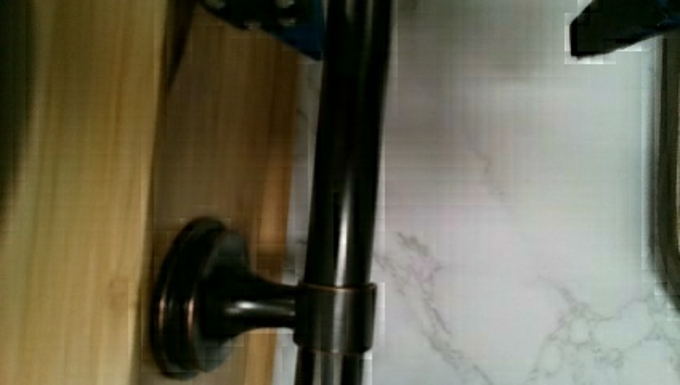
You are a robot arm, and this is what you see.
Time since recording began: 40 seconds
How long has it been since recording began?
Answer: 40 seconds
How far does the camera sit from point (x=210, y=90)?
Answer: 16.1 cm
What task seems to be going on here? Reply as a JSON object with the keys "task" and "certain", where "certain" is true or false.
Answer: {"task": "moving a gripper near a dark metal bar mounted on wood", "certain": false}
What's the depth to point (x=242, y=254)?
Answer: 17.1 cm
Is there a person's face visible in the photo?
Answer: No, there isn't.
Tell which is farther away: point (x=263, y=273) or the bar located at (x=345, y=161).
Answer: point (x=263, y=273)
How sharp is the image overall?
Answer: The image is rather soft and blurry, with visible compression artifacts.
